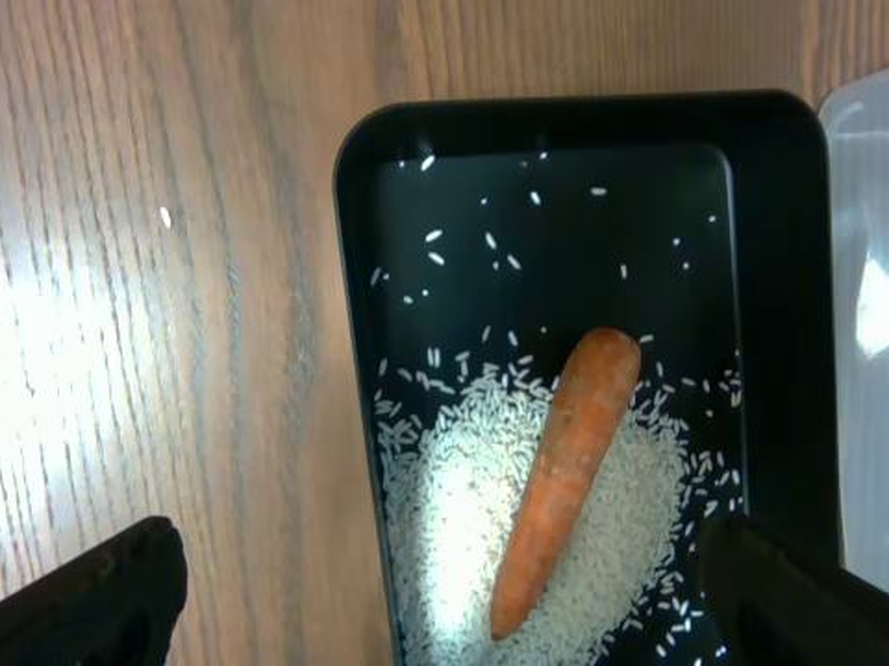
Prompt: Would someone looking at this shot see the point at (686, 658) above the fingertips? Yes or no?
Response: No

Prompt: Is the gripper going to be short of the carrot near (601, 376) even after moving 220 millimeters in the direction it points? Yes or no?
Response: No

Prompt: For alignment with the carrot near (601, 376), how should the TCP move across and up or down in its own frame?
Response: Right: 61 millimeters / down: 40 millimeters

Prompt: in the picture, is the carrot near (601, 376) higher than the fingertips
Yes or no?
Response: Yes

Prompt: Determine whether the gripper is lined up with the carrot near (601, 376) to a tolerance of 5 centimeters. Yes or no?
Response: No

